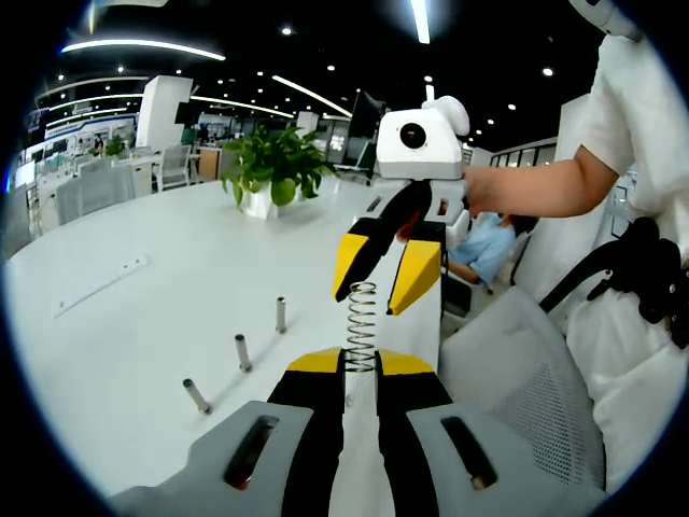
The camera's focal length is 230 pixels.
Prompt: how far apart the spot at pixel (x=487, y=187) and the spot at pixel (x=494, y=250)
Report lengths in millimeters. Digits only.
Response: 840

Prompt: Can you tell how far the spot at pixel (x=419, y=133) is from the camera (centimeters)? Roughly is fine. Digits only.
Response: 16

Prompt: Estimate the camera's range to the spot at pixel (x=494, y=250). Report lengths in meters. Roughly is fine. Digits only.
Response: 0.91

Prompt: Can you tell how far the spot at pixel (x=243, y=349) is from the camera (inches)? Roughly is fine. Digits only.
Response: 8

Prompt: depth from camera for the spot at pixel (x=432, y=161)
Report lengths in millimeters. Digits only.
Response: 172

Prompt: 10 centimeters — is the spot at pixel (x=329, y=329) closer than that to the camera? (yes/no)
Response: no

